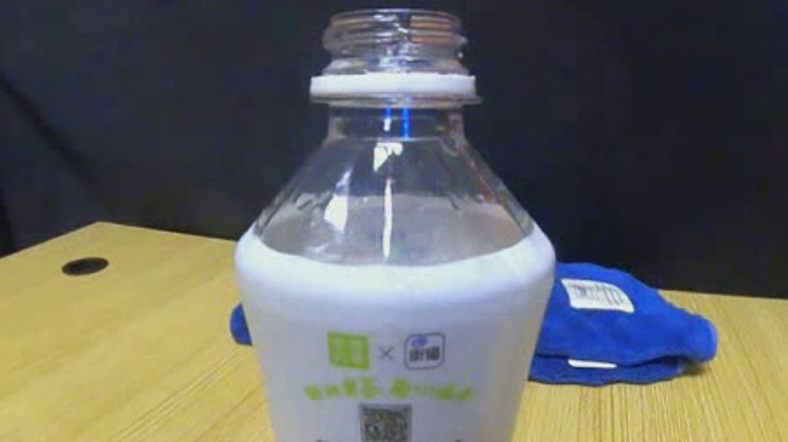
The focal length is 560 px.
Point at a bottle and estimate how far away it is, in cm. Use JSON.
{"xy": [394, 256], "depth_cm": 8.4}
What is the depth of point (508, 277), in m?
0.09
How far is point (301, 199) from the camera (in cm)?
9.5
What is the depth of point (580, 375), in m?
0.35
